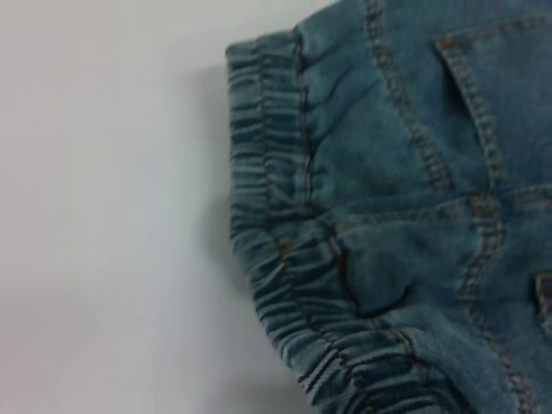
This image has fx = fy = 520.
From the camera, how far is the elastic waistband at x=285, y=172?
around 284 mm
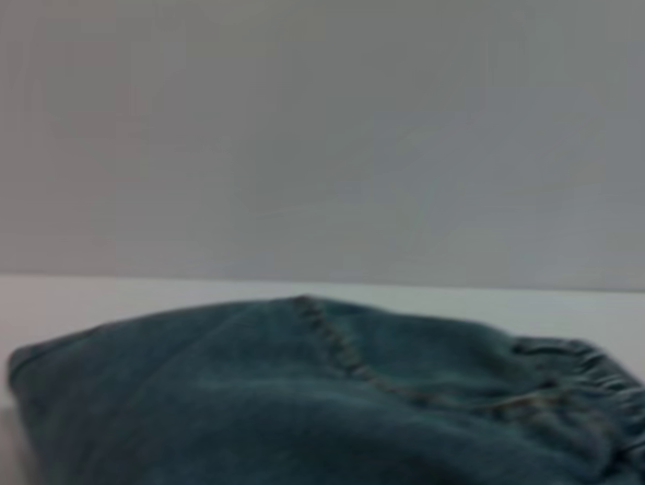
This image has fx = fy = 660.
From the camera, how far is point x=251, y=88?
around 390 mm
